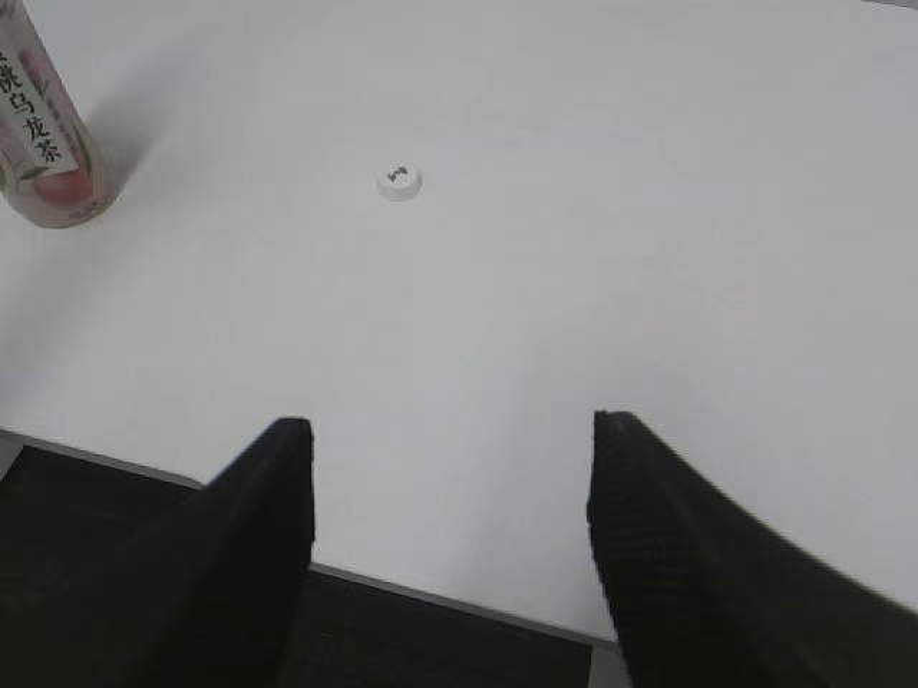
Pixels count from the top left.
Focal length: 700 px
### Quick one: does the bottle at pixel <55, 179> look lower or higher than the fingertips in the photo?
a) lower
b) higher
b

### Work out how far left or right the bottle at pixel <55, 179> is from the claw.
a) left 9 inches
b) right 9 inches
a

